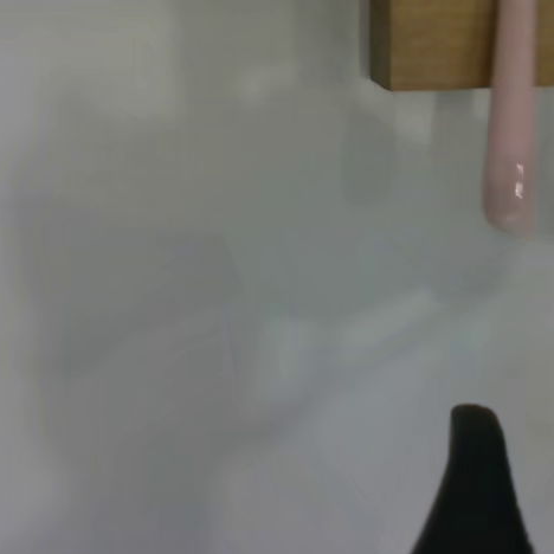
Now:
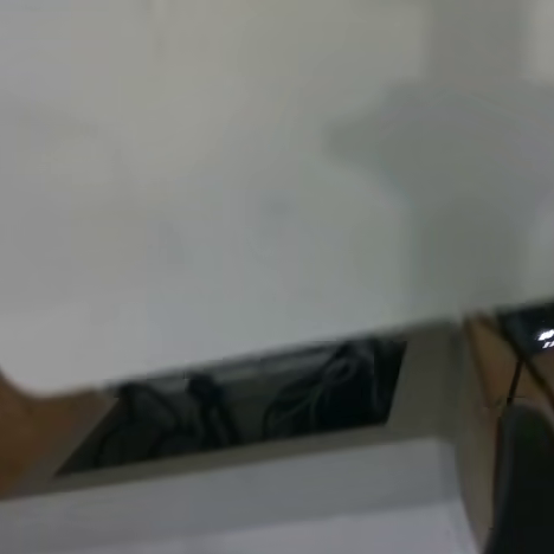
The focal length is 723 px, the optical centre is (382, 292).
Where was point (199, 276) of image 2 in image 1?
out of view
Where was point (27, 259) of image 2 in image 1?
out of view
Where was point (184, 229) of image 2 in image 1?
out of view
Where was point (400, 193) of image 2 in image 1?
out of view
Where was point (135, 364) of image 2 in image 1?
out of view
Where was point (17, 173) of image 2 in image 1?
out of view
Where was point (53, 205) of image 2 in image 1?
out of view
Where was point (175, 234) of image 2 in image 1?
out of view
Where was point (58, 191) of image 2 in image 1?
out of view
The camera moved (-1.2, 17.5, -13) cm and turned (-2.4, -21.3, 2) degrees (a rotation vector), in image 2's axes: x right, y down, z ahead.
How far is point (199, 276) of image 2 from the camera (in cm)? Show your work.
In image 1: out of view, so can't triangulate
Depth: about 48.4 cm
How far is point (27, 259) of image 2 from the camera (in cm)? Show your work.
In image 1: out of view, so can't triangulate
Depth: about 49.7 cm
